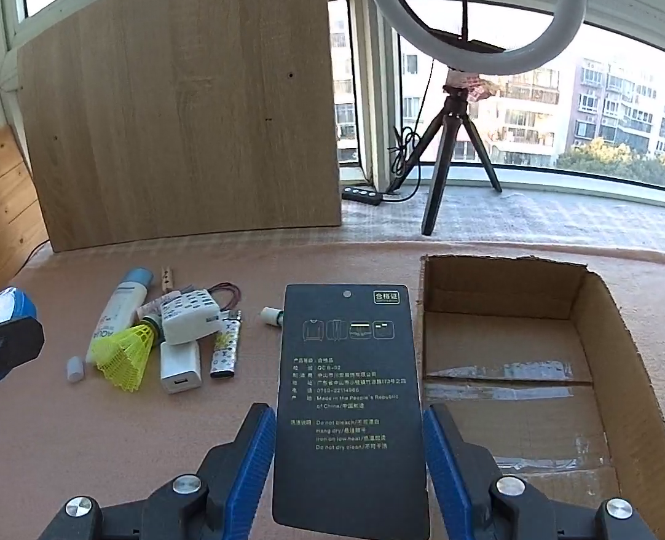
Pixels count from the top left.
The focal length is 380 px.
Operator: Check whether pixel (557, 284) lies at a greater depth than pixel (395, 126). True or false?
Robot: False
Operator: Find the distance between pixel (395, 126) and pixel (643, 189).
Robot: 51 cm
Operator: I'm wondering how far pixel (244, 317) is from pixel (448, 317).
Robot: 20 cm
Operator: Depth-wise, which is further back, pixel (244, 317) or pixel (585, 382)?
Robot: Pixel (244, 317)
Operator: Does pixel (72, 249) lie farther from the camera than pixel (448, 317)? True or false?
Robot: True
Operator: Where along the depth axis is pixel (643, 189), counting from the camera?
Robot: 55 cm
